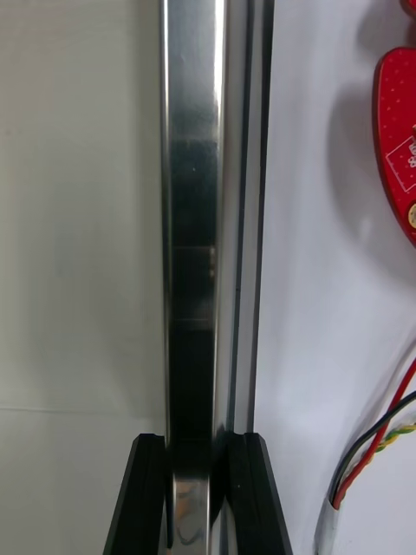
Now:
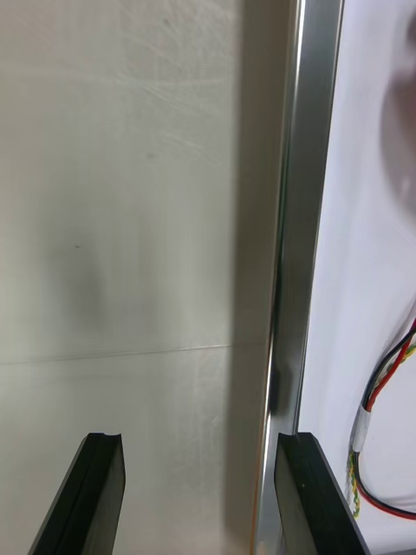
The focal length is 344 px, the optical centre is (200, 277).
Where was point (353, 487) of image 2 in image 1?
out of view
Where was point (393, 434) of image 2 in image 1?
out of view
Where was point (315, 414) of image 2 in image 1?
out of view
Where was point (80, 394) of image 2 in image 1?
out of view
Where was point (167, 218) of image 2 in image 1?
out of view
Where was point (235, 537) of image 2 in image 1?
out of view
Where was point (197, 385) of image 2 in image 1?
out of view
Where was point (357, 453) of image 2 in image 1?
out of view
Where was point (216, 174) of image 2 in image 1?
out of view
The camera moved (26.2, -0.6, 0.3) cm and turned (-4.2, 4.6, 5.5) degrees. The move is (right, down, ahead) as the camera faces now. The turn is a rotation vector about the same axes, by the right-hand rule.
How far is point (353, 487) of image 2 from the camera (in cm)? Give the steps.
In image 1: out of view, so can't triangulate
Estimated depth ≈ 18.3 cm
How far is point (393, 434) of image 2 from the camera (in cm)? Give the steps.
In image 1: out of view, so can't triangulate
Estimated depth ≈ 17.2 cm
